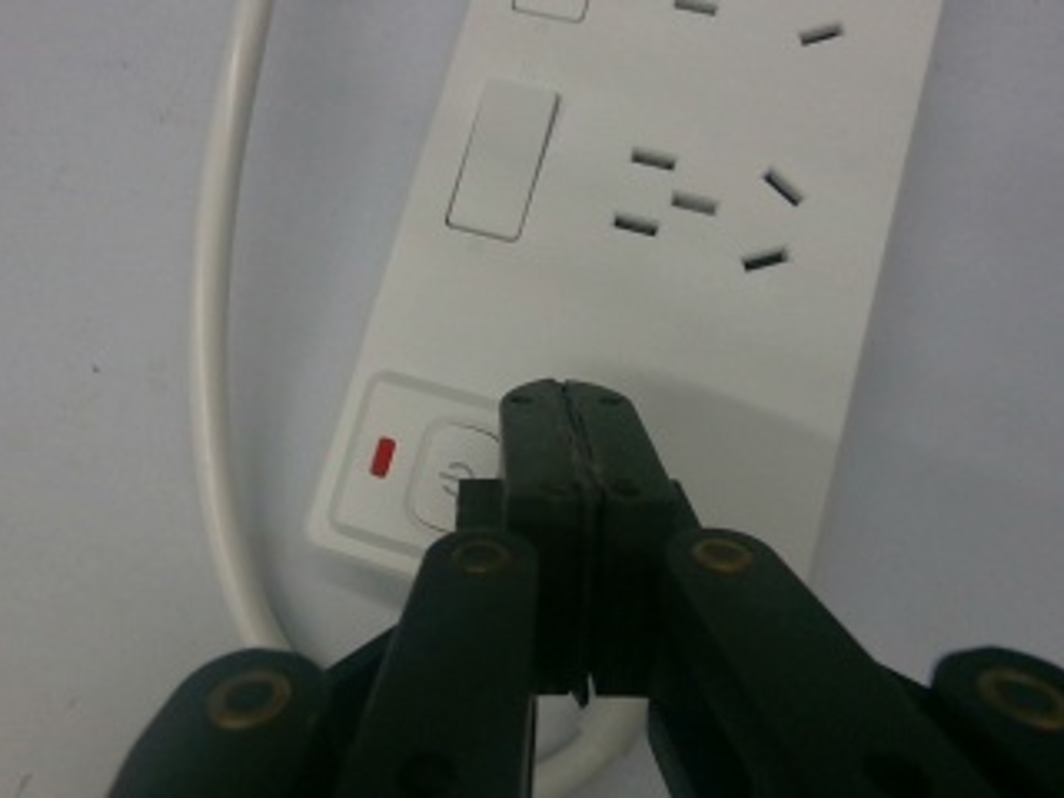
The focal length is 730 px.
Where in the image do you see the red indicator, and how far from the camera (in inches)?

(384, 457), 5 inches

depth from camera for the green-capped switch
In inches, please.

can't see any green-capped switch

